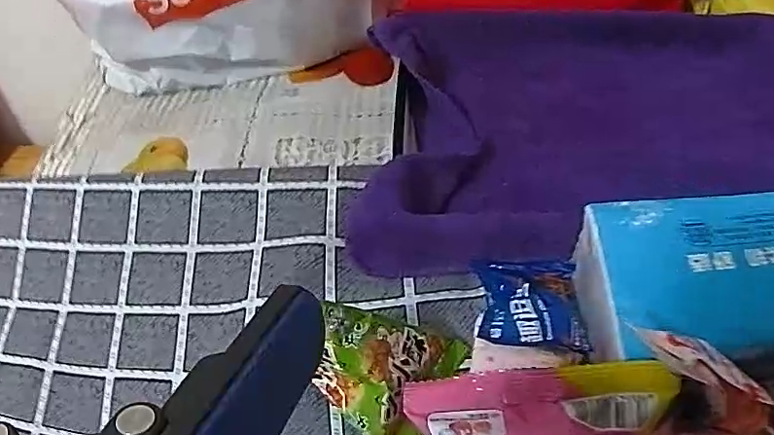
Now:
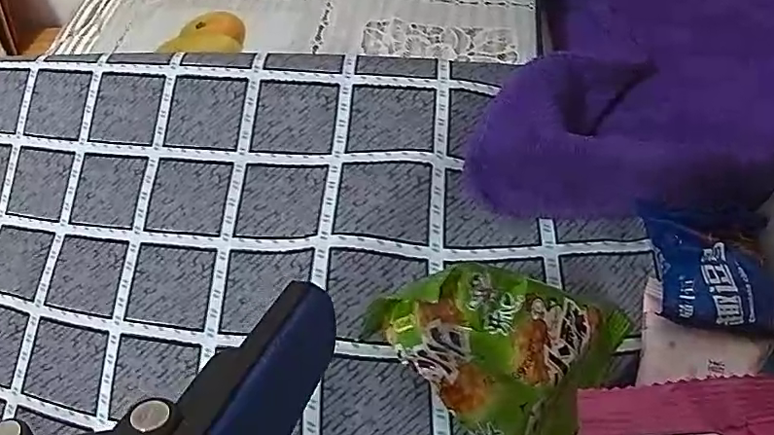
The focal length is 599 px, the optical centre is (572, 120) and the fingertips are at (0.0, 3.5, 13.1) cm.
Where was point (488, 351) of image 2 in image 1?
[348, 361]
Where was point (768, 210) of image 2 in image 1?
[576, 257]
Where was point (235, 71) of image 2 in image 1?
[182, 185]
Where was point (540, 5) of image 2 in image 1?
[402, 114]
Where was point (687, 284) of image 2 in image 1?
[499, 314]
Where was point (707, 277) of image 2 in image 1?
[513, 309]
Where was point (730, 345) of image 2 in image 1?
[536, 357]
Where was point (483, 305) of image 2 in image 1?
[339, 328]
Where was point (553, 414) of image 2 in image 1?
[402, 406]
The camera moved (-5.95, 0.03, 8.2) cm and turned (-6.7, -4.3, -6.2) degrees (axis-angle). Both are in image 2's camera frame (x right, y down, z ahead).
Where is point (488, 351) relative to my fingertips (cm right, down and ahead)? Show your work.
In image 1: (348, 361)
Lens distortion: too large to triangulate
Estimated depth ≈ 14.6 cm
Right of the camera ≈ -2.2 cm
Down from the camera ≈ 6.0 cm
Offset = (right, down, depth) − fingertips = (-2.2, 6.0, 14.6) − (0.0, 3.5, 13.1) = (-2.2, 2.5, 1.5) cm
Would the fingertips close on that exact spot? no
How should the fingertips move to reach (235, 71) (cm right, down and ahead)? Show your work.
In image 1: (182, 185)
Lens distortion: too large to triangulate
Estimated depth ≈ 23.6 cm
Right of the camera ≈ -15.0 cm
Down from the camera ≈ -2.2 cm
Offset = (right, down, depth) − fingertips = (-15.0, -2.2, 23.6) − (0.0, 3.5, 13.1) = (-15.0, -5.7, 10.5) cm
Would the fingertips close on that exact spot? no
